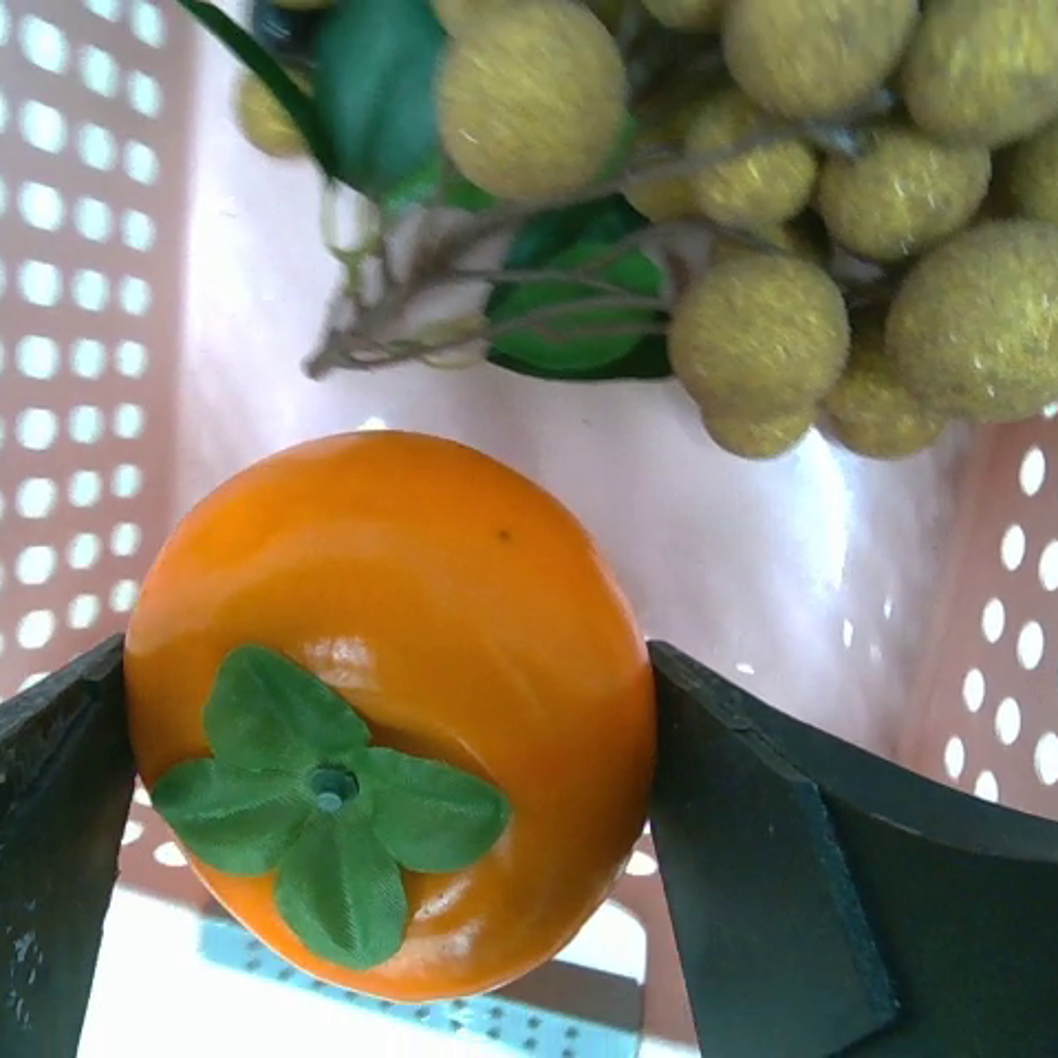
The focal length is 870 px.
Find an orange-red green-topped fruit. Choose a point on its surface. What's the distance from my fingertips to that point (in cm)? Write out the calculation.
Where the fingertips would meet: at (399, 653), depth ≈ 14.9 cm
Orange-red green-topped fruit: at (393, 699), depth ≈ 10.1 cm
Ahead = object depth − fingertip depth = 10.1 − 14.9 = -4.8 cm
Right of the fingertips ≈ 0.0 cm
Down from the fingertips ≈ -0.1 cm
Straight-line distance = √(ahead² + right² + down²) = √((-4.8)² + 0.0² + (-0.1)²) = 4.8 cm
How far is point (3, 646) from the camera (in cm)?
19.5
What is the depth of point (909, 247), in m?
0.124
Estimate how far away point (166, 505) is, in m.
0.238
